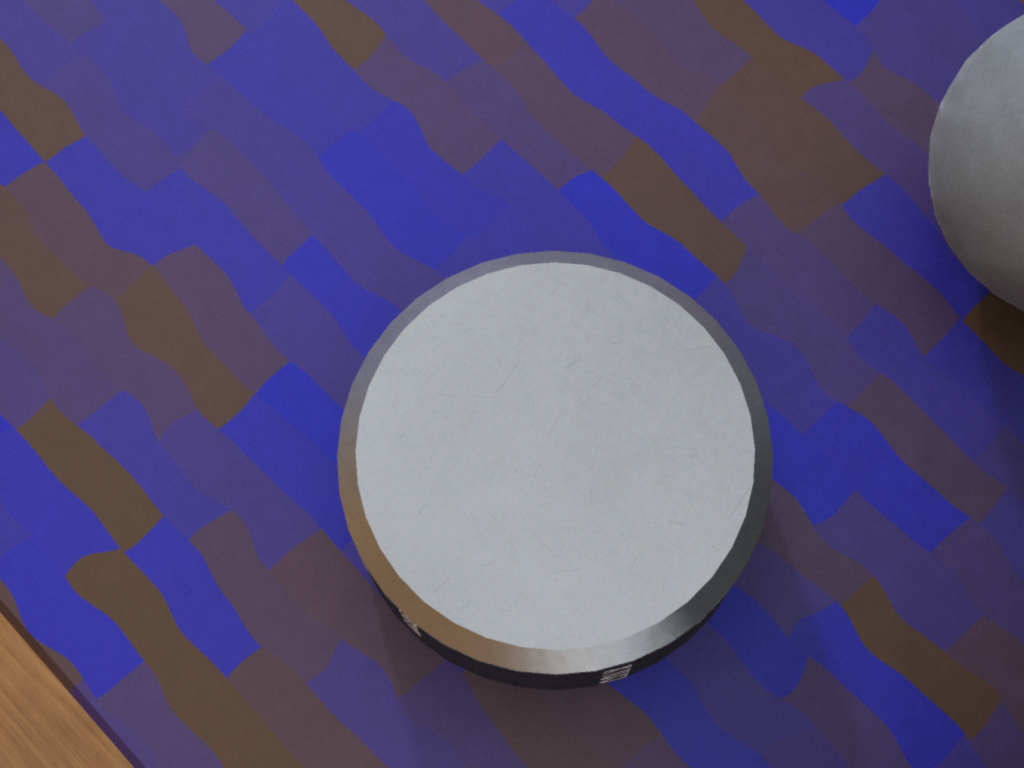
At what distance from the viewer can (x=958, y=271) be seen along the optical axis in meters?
0.37

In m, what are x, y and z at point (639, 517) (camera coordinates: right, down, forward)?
(0.024, 0.025, 0.324)

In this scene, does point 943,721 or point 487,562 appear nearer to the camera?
point 487,562

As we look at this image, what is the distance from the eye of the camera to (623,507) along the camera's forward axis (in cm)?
32.4

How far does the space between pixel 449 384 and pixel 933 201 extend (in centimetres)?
10.8

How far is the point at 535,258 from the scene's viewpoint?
34.1 cm

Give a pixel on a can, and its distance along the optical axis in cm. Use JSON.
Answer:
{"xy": [554, 468], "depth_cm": 32.7}

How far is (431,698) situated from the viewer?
34.9 centimetres

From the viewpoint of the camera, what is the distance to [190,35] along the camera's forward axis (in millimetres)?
393

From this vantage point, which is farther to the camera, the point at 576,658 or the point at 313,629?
the point at 313,629

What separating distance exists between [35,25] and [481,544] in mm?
170

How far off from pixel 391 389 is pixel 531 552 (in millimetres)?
42

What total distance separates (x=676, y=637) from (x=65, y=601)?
129mm

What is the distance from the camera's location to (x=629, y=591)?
0.32 meters

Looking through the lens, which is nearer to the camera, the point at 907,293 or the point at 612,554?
the point at 612,554

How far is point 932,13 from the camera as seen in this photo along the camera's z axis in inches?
15.45

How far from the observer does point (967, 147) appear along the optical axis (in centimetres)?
33.1

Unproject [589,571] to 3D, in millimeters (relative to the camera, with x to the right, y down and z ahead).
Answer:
(15, 35, 321)
